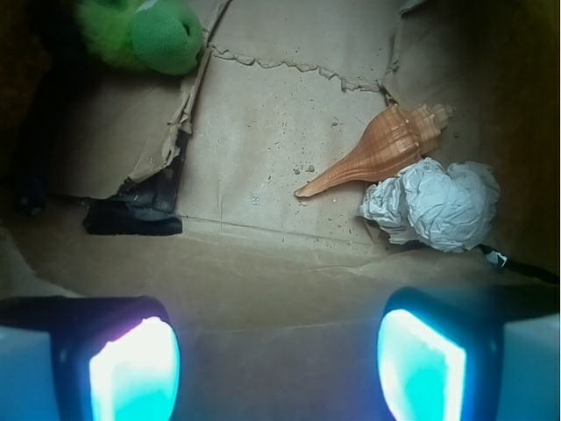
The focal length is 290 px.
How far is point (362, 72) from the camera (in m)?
0.161
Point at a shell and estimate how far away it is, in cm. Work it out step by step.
Location: (400, 135)
Endpoints: (363, 136), (390, 176)
Apparent size = sqrt((390 - 363)^2 + (176 - 136)^2) = 48 px
Physical size: about 2.4 cm
Depth = focal length * physical size / apparent size = 290 * 2.4 / 48 = 14.5 cm
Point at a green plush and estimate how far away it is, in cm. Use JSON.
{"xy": [133, 34], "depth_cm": 12.6}
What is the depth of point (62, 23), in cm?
12.5
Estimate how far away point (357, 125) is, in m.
0.160
